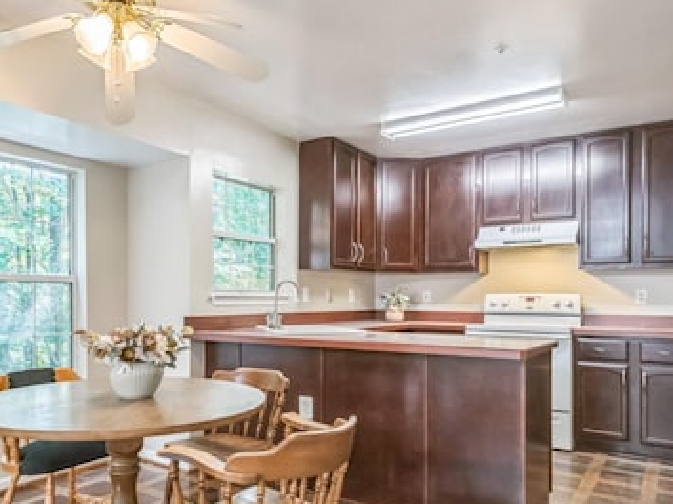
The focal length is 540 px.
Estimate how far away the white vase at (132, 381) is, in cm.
202.7
